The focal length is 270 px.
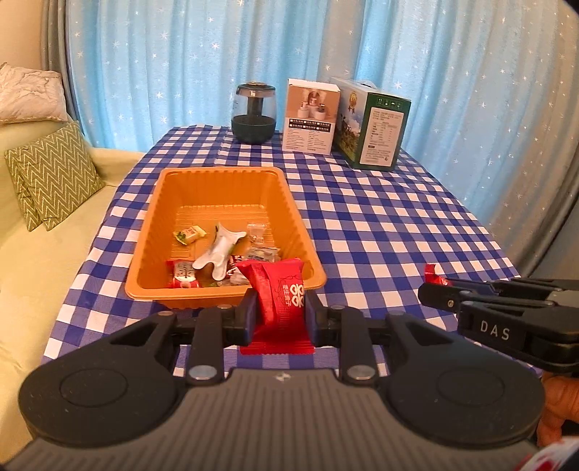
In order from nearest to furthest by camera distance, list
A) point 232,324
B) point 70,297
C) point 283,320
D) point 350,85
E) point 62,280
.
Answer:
point 232,324 → point 283,320 → point 70,297 → point 350,85 → point 62,280

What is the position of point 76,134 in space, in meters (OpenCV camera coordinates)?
(-0.955, -0.439, 0.930)

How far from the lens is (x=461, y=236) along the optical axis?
1.607 ft

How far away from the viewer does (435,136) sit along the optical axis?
881mm

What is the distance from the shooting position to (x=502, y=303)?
11.4 cm

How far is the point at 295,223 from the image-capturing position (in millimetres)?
364

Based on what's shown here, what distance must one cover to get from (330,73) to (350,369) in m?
0.893

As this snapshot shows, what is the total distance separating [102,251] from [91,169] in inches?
36.89

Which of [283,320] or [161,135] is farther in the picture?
[161,135]

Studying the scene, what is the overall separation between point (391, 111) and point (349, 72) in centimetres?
29.4

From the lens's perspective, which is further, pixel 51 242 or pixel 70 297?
pixel 51 242

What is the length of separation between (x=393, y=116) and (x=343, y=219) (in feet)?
1.037

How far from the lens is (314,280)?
0.287 metres

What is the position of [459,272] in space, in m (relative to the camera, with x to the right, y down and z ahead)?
(0.316, 0.077, 0.405)

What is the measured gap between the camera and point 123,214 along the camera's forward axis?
426 millimetres

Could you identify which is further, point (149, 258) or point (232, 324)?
point (149, 258)

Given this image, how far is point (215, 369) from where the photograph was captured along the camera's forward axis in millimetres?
61

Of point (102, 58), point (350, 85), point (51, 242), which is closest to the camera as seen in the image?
point (350, 85)

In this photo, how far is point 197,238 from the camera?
40.5 cm

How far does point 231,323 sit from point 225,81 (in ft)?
3.336

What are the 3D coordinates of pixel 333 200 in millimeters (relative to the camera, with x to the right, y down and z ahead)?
(103, -59, 534)

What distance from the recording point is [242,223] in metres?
0.449

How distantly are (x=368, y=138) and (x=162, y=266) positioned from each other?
21.29 inches
